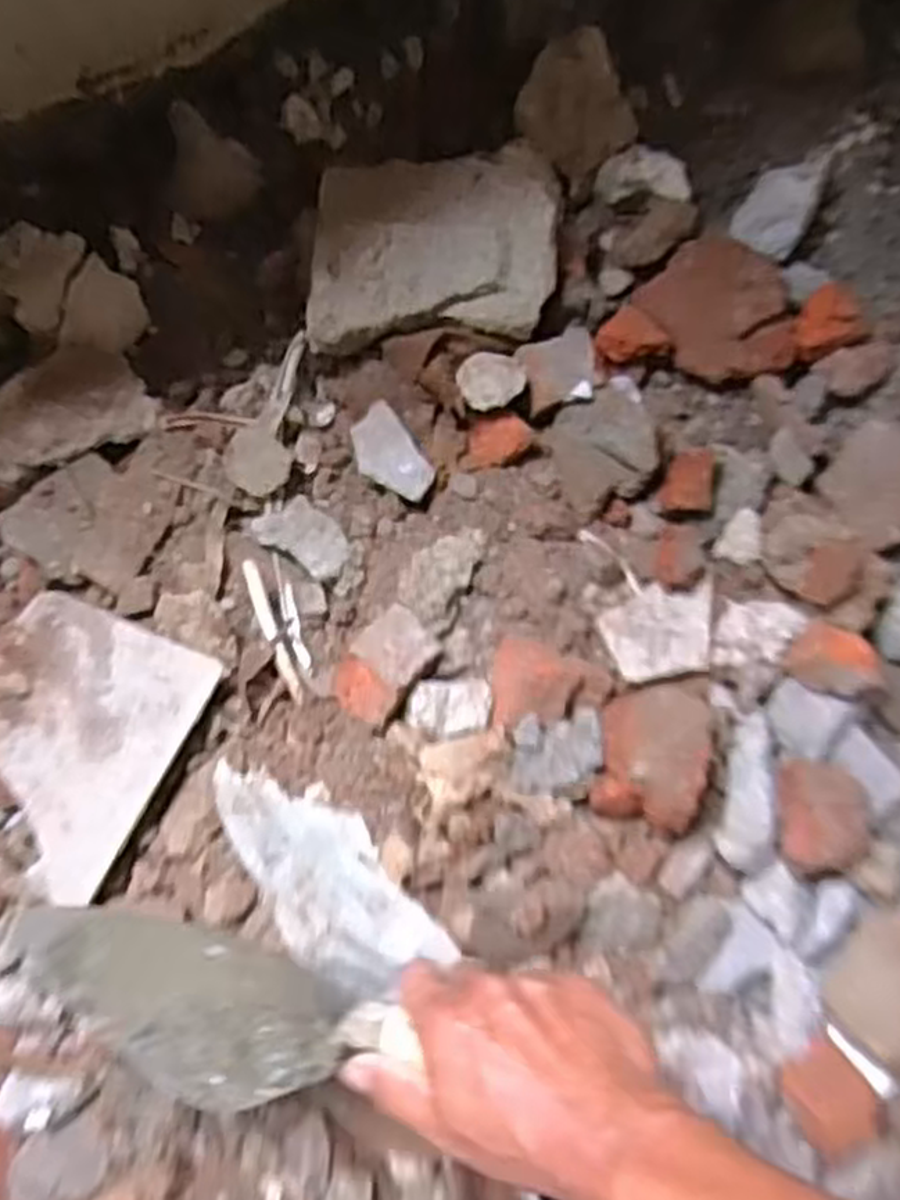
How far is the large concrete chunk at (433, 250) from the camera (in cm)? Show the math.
Opposite edges: (312, 252), (556, 250)
True size ≈ 15.8 cm
Apparent size = sqrt((556 - 312)^2 + (252 - 250)^2) = 244 px
Focal length ≈ 1040 px
Distance = focal length * true size / apparent size = 1040 * 15.8 / 244 = 67.3 cm
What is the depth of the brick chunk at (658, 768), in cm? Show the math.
Opposite edges: (671, 683), (671, 835)
True size ≈ 9.3 cm
Apparent size = 835 - 683 = 152 px
Distance = focal length * true size / apparent size = 1040 * 9.3 / 152 = 63.6 cm
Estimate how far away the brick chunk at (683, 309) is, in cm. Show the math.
Opposite edges: (596, 337), (795, 337)
True size ≈ 13.3 cm
Apparent size = 795 - 596 = 199 px
Distance = focal length * true size / apparent size = 1040 * 13.3 / 199 = 69.5 cm
